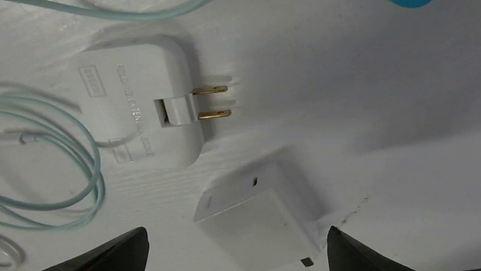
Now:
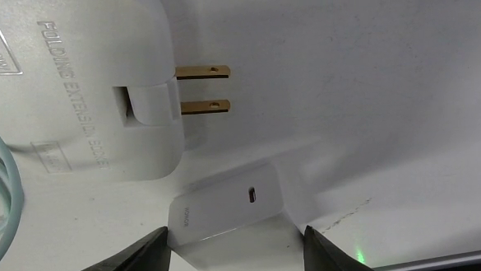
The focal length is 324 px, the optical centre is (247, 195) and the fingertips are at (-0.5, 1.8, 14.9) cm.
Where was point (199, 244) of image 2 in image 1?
[213, 218]
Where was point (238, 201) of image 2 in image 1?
[244, 187]
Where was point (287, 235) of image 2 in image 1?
[282, 212]
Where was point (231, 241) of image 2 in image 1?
[239, 216]
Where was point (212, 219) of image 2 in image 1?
[225, 200]
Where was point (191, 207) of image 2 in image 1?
[213, 195]
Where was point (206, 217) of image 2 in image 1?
[222, 199]
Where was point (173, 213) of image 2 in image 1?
[201, 202]
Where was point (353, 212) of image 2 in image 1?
[356, 211]
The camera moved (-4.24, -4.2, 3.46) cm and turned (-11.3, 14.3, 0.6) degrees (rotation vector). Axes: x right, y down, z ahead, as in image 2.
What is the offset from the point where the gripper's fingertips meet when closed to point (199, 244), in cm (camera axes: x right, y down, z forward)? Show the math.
In image 1: (213, 218)
Lens distortion: small
With the camera's turn undone = (213, 218) rotated by (11.3, -14.3, -0.6) degrees = (126, 154)
Shift in y = 154 - 244 = -90 px
Pixels from centre = 154 - 195 = -41 px
Depth = (focal length × move down - pixels from centre × move ahead) / shift = (324 × (-4.2) - (-41) × 3.46) / (-90) = (-1360.8 - (-141.86)) / (-90) = -1218.94 / (-90) = 13.5 cm
Right of the camera = (x - centre x) × depth / focal length = (199 - 247) × 13.5 / 324 = -2.0 cm
Down from the camera = (y - centre y) × depth / focal length = (244 - 195) × 13.5 / 324 = 2.0 cm
Offset = (right, down, depth) - fingertips = (-2.0, 2.0, 13.5) - (-0.5, 1.8, 14.9) = (-1.5, 0.2, -1.4) cm
Between the fingers? yes
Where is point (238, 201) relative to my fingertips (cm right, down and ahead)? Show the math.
In image 1: (244, 187)
Lens distortion: small
With the camera's turn undone = (244, 187) rotated by (11.3, -14.3, -0.6) degrees = (159, 121)
Shift in y = 121 - 201 = -80 px
Pixels from centre = 121 - 195 = -74 px
Depth = (focal length × move down - pixels from centre × move ahead) / shift = (324 × (-4.2) - (-74) × 3.46) / (-80) = (-1360.8 - (-256.04)) / (-80) = -1104.76 / (-80) = 13.8 cm
Right of the camera = (x - centre x) × depth / focal length = (238 - 247) × 13.8 / 324 = -0.4 cm
Down from the camera = (y - centre y) × depth / focal length = (201 - 195) × 13.8 / 324 = 0.3 cm
Offset = (right, down, depth) - fingertips = (-0.4, 0.3, 13.8) - (-0.5, 1.8, 14.9) = (0.1, -1.5, -1.1) cm
Between the fingers? no
